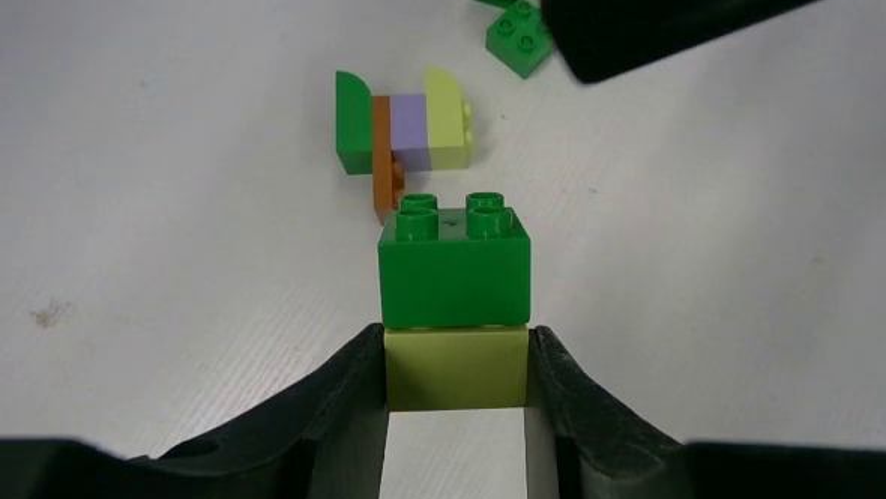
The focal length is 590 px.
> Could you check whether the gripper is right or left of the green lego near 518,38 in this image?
left
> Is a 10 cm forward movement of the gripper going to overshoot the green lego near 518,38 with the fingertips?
no
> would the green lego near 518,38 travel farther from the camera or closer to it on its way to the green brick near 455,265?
closer
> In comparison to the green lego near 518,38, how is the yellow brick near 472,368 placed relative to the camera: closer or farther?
closer
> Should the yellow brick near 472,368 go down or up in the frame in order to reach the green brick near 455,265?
up
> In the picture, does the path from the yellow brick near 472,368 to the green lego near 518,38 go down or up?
up
